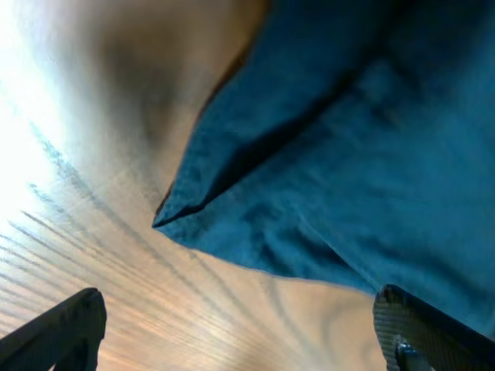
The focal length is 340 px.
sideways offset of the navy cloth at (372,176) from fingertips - 2.6 inches right
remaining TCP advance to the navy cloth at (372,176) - 3.1 inches
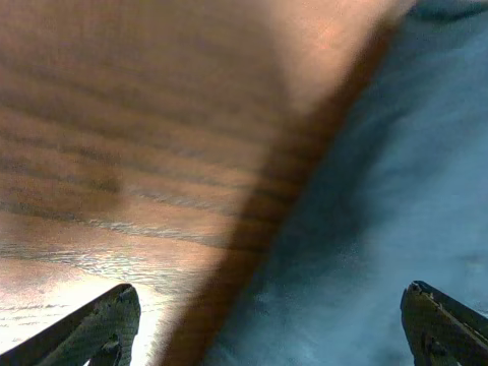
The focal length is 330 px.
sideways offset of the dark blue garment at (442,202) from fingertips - 3.2 inches right
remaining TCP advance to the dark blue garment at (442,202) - 2.6 inches
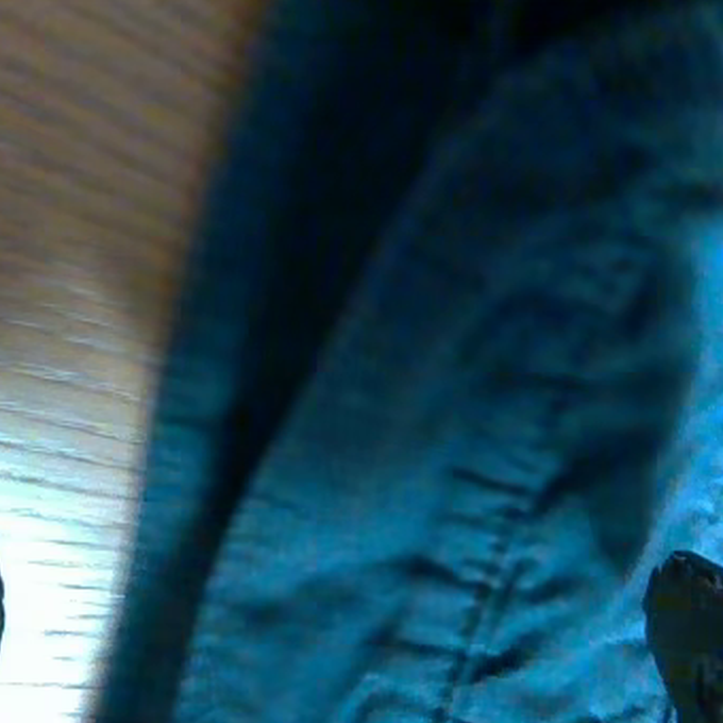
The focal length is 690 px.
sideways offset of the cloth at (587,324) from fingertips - 2.2 inches right
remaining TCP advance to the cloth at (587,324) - 2.2 inches
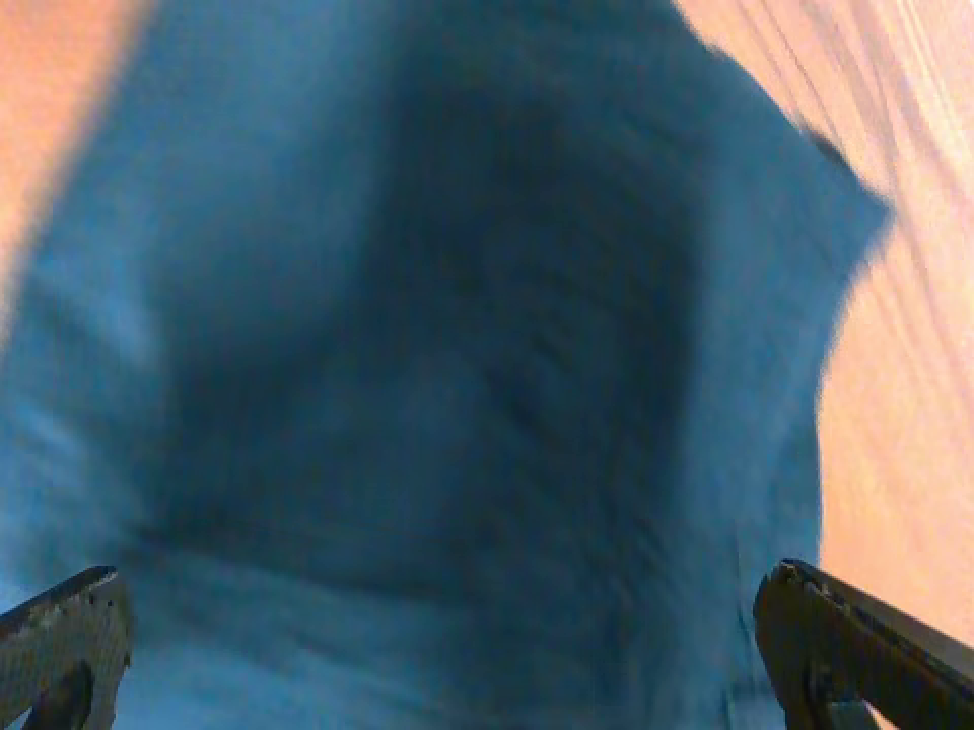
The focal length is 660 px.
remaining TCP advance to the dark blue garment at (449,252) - 5.4 inches
